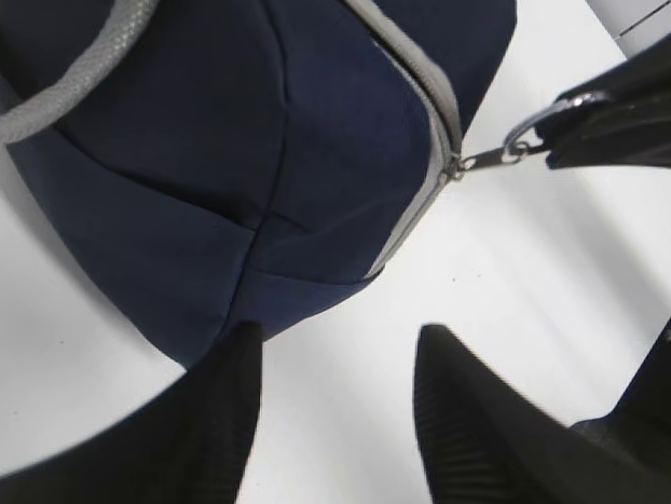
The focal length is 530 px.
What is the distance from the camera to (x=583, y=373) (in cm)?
46.8

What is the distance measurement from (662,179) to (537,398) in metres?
0.33

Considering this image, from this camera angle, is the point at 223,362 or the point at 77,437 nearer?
the point at 223,362

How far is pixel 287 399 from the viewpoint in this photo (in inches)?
13.84

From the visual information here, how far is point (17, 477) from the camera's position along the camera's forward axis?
0.191ft

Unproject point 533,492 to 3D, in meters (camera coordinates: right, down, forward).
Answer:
(0.022, 0.027, 0.061)

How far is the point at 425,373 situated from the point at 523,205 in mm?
426

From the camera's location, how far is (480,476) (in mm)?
78

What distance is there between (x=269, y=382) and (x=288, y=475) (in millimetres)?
57

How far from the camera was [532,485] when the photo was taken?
0.06m

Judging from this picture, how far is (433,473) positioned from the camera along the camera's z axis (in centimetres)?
10.5

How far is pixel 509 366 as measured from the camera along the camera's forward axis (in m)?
0.44

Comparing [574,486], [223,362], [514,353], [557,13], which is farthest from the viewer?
[557,13]

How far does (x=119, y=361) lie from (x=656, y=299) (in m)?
0.50

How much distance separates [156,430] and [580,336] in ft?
1.57

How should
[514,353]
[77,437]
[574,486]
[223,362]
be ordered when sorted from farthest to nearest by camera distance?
[514,353], [77,437], [223,362], [574,486]

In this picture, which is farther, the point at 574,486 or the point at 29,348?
the point at 29,348

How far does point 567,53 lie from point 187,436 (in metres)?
0.65

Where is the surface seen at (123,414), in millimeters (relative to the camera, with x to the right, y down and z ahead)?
(-121, 92, 307)

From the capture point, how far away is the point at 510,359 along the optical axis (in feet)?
1.44

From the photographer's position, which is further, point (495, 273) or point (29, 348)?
point (495, 273)

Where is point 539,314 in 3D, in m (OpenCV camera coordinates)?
(0.178, 0.054, 0.468)

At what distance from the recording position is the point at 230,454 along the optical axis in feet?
0.30
